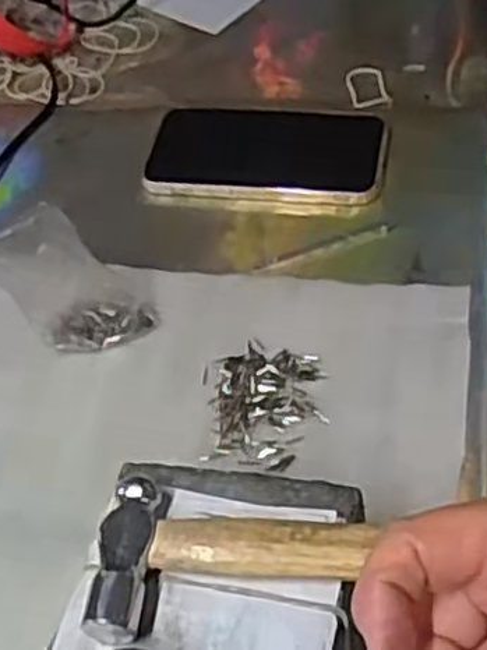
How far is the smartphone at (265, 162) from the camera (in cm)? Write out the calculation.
Edge pixels: (150, 149), (385, 163)
True size across the line of sight ≈ 14.8 cm
Apparent size = √((385 − 150)² + (163 − 149)²) = 235 px
Focal length ≈ 910 px
Depth = focal length × true size ÷ apparent size = 910 × 14.8 ÷ 235 = 57.3 cm
